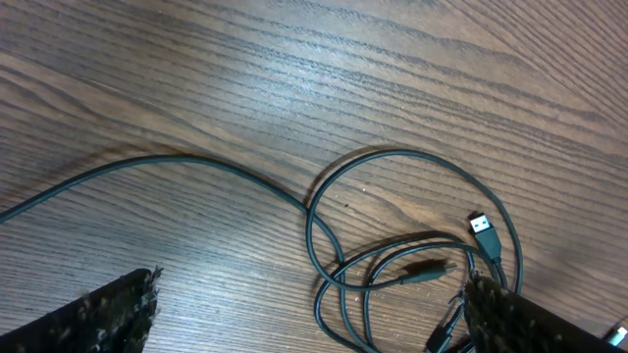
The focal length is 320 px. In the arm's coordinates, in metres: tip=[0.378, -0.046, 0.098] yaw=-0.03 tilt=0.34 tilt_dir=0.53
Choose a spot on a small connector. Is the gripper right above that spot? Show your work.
Small connector: pixel (483, 230)
Going straight down, the gripper lands at: (264, 186)
Offset right in the picture: about 0.169 m
Offset up in the picture: about -0.048 m
Picture right, in the arm's axes = (cos(yaw), sin(yaw)) = (cos(-0.03), sin(-0.03)) = (1.000, -0.030)
Picture up, in the arm's axes = (-sin(yaw), cos(yaw)) = (0.030, 1.000)
Move = offset right * picture right + offset up * picture up = 0.169 * (1.000, -0.030) + (-0.048) * (0.030, 1.000) = (0.168, -0.053) m
New position = tip + move = (0.378, -0.046) + (0.168, -0.053) = (0.546, -0.099) m
Length of the move = sqrt(0.168^2 + (-0.053)^2) = 0.176 m
Lined up (within 0.02 m)? 0.176 >= 0.02, so no
